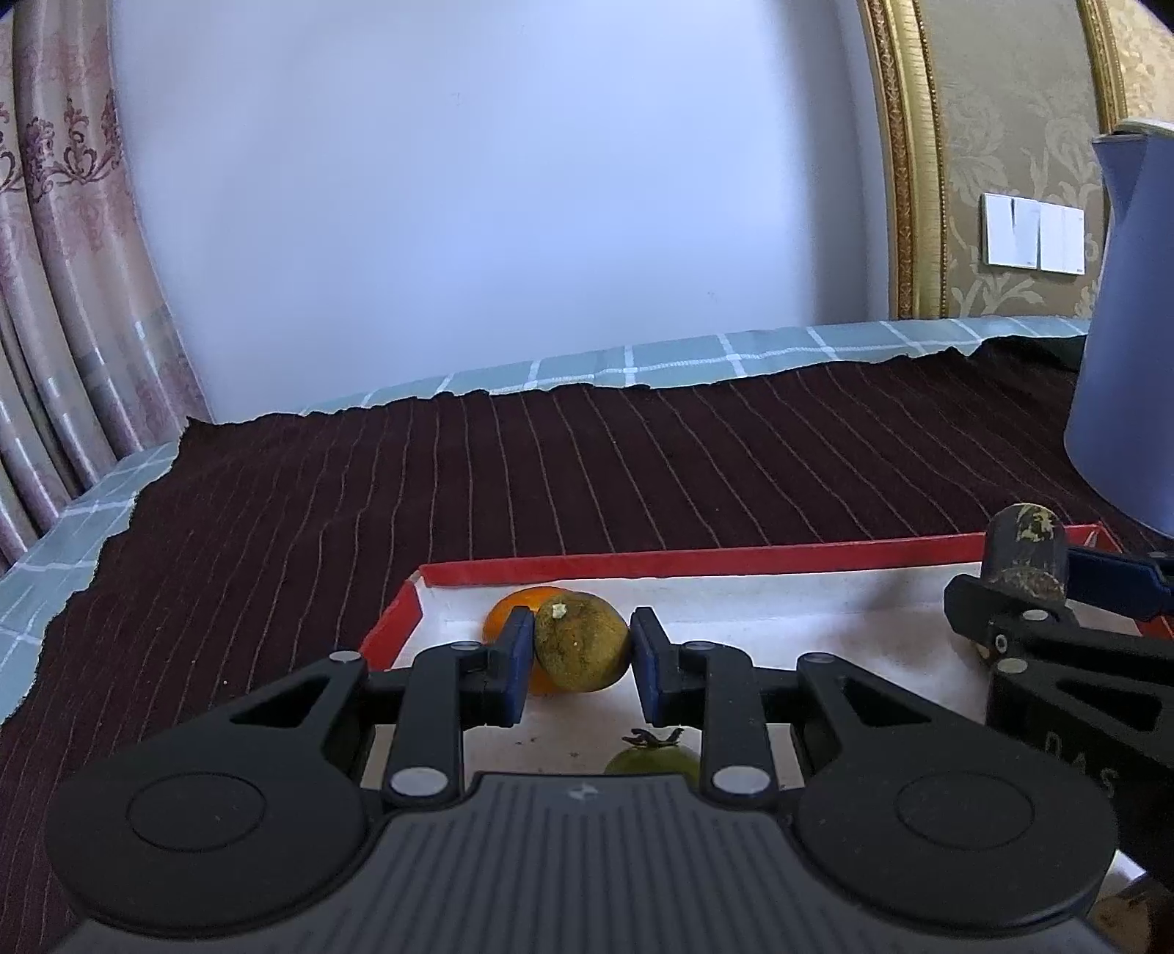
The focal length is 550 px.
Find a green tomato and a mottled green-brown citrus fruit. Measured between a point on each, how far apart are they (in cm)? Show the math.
Green tomato: at (655, 760), depth ≈ 14.4 cm
Mottled green-brown citrus fruit: at (582, 643), depth ≈ 13.7 cm
Difference in the image plane ≈ 4.4 cm
Depth difference = 14.4 − 13.7 = 0.7 cm
Straight-line distance = √(difference in the image plane² + depth difference²) = √(4.4² + 0.7²) = 4.5 cm
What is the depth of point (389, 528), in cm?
32.2
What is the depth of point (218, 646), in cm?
25.2
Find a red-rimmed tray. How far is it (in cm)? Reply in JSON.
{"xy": [734, 562], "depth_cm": 20.5}
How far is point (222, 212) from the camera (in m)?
0.70
